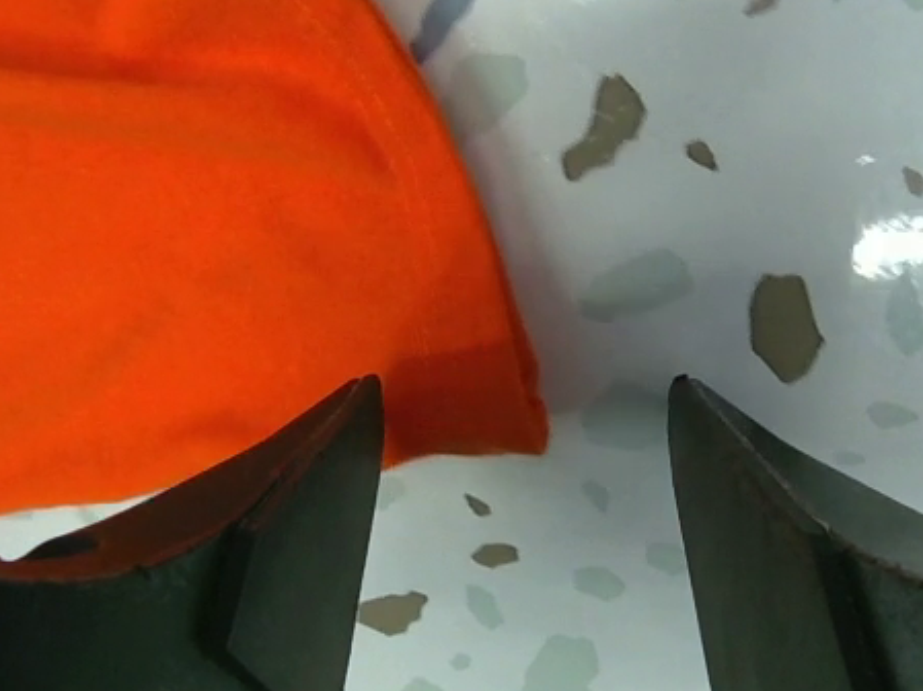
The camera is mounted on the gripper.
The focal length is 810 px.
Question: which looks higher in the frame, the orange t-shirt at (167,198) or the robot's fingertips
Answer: The orange t-shirt at (167,198) is higher in the frame.

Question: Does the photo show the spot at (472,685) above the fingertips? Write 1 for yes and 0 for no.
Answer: 0.

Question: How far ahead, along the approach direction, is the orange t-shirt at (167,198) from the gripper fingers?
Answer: Estimated 0.034m.

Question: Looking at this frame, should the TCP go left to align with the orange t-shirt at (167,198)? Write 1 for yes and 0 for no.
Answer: 1

